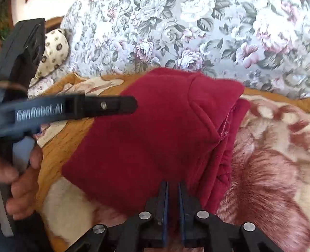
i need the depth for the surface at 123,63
Roughly 47.9 centimetres
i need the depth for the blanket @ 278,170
Roughly 11.9 centimetres
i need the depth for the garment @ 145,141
Roughly 14.1 centimetres
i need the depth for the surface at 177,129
Roughly 13.5 centimetres
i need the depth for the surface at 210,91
Roughly 16.6 centimetres
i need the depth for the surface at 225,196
Roughly 12.0 centimetres
